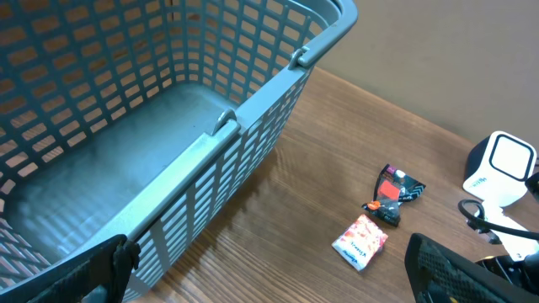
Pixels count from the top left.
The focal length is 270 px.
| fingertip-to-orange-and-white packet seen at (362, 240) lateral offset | right: 5.5 inches |
